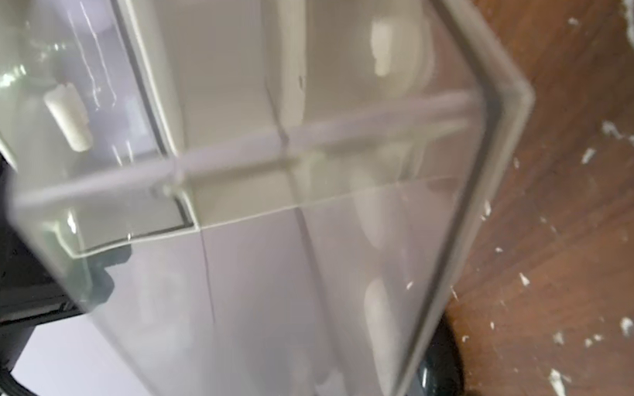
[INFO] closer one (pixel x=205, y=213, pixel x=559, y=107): pixel x=205, y=213
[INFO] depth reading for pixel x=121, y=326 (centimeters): 10.7
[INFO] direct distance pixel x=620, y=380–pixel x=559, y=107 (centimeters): 6.6
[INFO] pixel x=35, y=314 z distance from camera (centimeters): 24.7
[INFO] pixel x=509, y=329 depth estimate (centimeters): 18.9
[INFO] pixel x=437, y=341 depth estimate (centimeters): 23.7
